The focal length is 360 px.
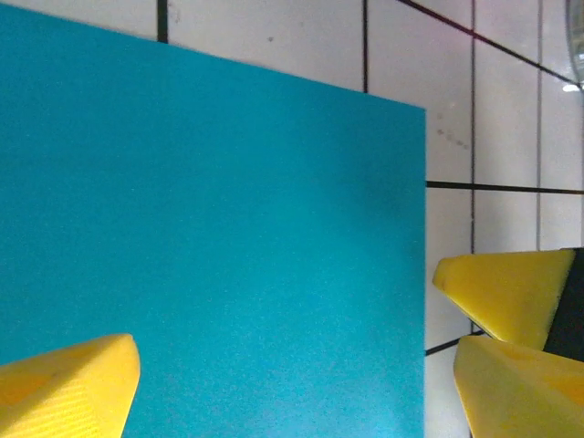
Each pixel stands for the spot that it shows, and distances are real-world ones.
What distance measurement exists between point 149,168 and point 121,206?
1.6 centimetres

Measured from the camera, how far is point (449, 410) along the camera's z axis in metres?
0.23

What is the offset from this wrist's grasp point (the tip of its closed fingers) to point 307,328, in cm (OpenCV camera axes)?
(0.7, 1.4, 7.0)

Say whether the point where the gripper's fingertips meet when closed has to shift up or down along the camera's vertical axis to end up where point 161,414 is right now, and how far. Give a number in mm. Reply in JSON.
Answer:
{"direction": "down", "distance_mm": 35}

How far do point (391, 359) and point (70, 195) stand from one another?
0.17 meters

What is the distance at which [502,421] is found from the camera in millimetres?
75

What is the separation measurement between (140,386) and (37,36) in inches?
4.55

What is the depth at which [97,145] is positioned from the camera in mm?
115

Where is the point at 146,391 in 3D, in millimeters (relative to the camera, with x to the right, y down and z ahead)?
(-50, 59, 125)

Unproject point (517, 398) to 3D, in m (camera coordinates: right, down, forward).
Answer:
(0.044, 0.035, 0.070)

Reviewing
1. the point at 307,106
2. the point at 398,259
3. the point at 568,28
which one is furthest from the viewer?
the point at 568,28

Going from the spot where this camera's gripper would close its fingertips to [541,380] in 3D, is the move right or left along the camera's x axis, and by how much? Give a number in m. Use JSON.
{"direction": "right", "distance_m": 0.046}

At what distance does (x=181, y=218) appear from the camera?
0.428 ft

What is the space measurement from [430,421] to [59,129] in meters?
0.24

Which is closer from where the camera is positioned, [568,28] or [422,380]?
[422,380]

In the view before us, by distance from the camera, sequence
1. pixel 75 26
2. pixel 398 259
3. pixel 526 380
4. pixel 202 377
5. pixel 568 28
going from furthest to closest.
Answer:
pixel 568 28, pixel 398 259, pixel 202 377, pixel 75 26, pixel 526 380

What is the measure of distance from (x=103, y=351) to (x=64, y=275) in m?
0.04

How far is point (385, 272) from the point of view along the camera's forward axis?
0.19 metres

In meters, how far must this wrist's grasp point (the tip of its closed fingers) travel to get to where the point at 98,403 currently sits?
0.05

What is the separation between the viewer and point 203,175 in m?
0.14

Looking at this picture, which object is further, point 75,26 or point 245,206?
point 245,206

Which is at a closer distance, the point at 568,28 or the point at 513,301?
the point at 513,301

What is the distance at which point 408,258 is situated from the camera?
0.20 meters

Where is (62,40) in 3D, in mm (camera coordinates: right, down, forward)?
(-69, -55, 109)

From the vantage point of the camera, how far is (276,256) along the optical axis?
153 mm

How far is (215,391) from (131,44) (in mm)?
129

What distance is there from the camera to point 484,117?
0.808ft
